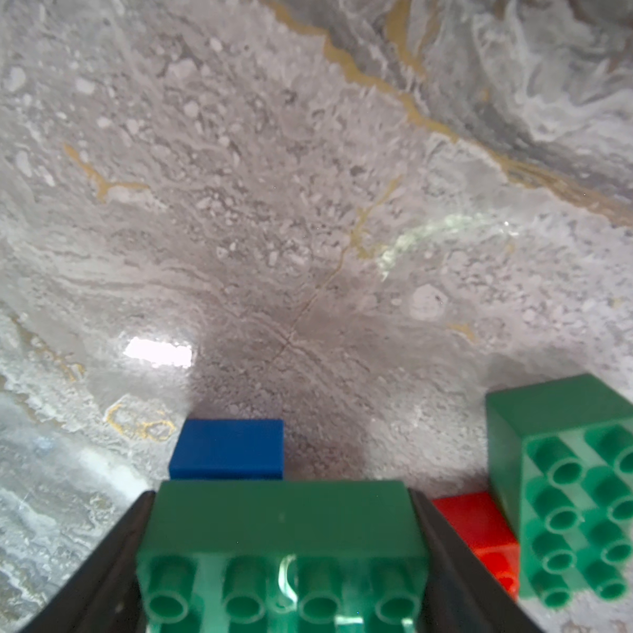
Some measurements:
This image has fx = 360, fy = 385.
Prompt: How far must the end effector travel sideways and vertically to aim directly at the small blue brick near (226, 449), in inches?
Response: Left: 0.6 inches and up: 0.3 inches

Prompt: Given the gripper's current pointing direction, how far ahead of the fingertips is the small blue brick near (226, 449), in inches?
Response: 0.5 inches

Prompt: How far are the fingers' ends from the green brick near (281, 542), in inches?
Response: 0.7 inches

